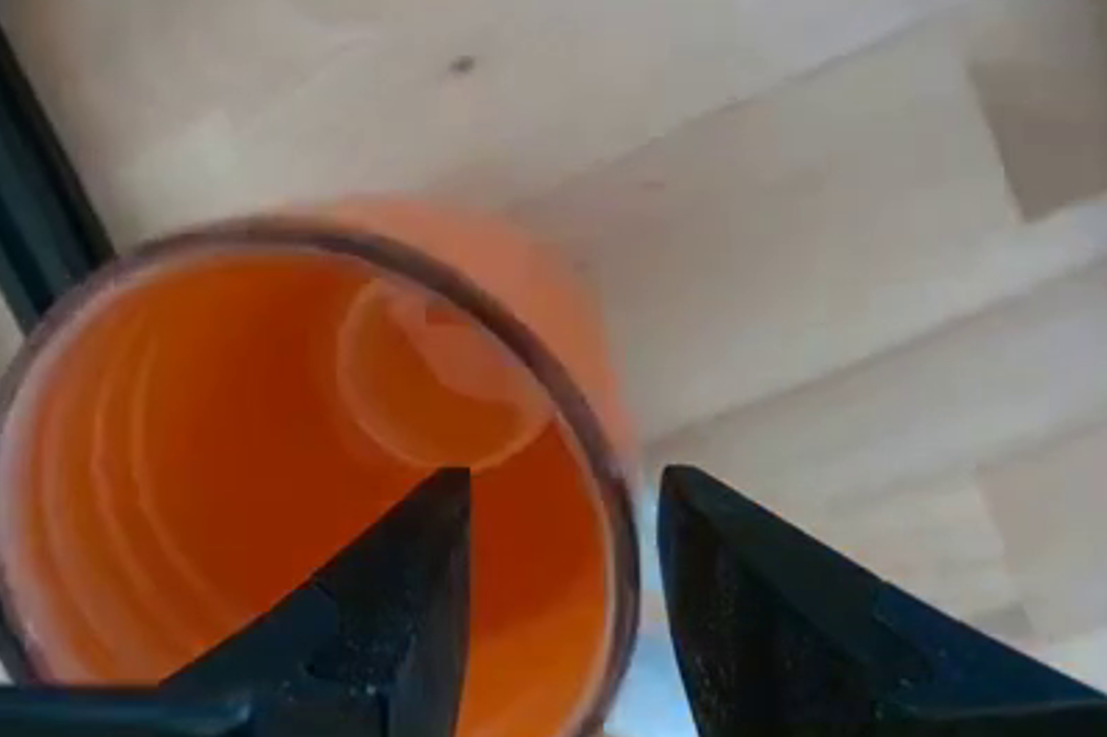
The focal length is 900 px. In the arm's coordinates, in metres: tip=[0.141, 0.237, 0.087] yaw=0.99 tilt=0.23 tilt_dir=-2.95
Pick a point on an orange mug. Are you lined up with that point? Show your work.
Orange mug: pixel (307, 357)
Going straight down, the gripper lands at: (593, 356)
Offset right in the image ≈ -0.060 m
Offset up in the image ≈ 0.002 m
Image right, in the arm's axes = (cos(yaw), sin(yaw)) = (cos(0.99), sin(0.99)) = (0.549, 0.836)
Image up, in the arm's axes = (-sin(yaw), cos(yaw)) = (-0.836, 0.549)
Move = offset right × image right + offset up × image up = -0.060 × (0.549, 0.836) + 0.002 × (-0.836, 0.549) = (-0.035, -0.049) m
Goal = tip + move = (0.141, 0.237) + (-0.035, -0.049) = (0.106, 0.188) m
Length of the move = √((-0.035)² + (-0.049)²) = 0.060 m
Lined up (within 0.02 m)? 0.060 ≥ 0.02, so no
